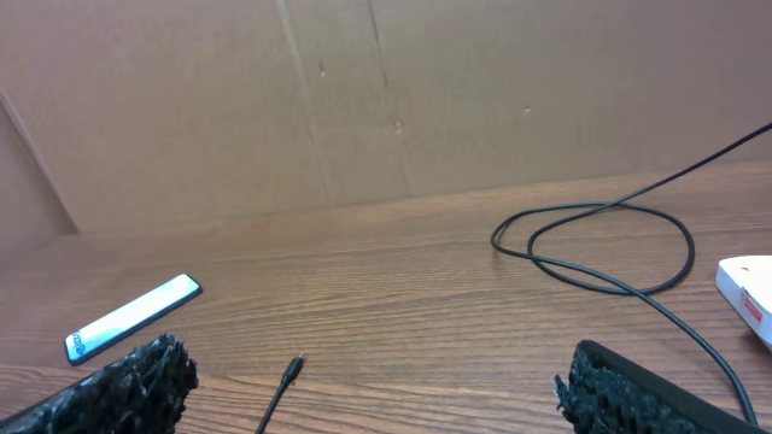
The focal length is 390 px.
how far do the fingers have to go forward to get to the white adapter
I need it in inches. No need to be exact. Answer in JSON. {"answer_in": 7}
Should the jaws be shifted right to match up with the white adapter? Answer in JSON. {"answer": true}
